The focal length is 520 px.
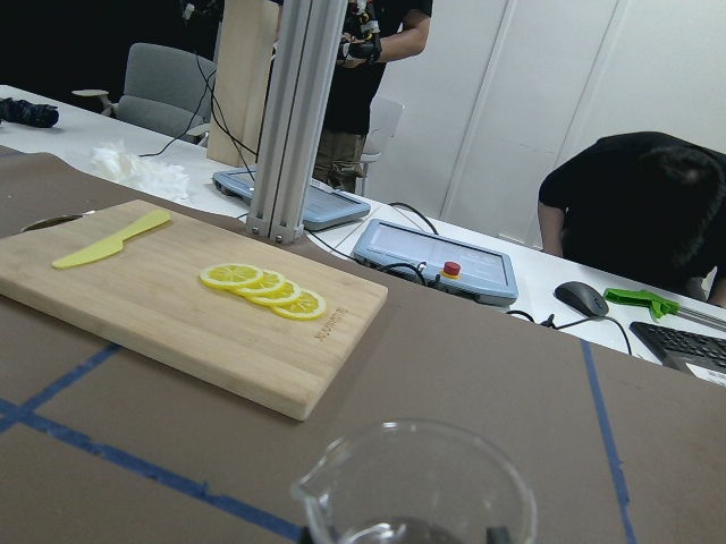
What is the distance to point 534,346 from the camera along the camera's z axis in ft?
1.909

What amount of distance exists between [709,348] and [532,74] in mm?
1666

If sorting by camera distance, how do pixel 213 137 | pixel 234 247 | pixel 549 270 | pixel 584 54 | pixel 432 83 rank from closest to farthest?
pixel 234 247
pixel 549 270
pixel 213 137
pixel 584 54
pixel 432 83

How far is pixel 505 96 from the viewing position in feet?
7.601

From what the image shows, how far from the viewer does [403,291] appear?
0.628m

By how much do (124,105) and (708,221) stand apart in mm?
2334

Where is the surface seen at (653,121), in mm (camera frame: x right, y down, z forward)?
(1216, -624, 2199)

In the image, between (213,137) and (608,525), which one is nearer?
(608,525)

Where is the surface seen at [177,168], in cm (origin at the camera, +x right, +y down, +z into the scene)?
(-37.4, -20.4, 105.1)

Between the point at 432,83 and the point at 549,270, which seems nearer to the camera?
the point at 549,270

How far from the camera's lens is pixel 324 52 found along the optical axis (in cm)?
57.0

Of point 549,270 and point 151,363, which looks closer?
point 151,363

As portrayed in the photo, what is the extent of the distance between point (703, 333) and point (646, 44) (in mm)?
1575

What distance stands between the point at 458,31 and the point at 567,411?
2157mm

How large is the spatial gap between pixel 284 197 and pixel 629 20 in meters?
2.088

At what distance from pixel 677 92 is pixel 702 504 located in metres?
2.212

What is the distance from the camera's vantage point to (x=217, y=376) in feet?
1.272

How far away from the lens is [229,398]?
384 mm

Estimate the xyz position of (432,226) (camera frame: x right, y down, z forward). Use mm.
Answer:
(156, -101, 1198)

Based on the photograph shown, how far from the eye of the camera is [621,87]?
7.187 ft

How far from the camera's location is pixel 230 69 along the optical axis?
125.5cm

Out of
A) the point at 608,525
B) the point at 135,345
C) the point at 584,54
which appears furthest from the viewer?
the point at 584,54

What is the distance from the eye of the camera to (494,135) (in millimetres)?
2384
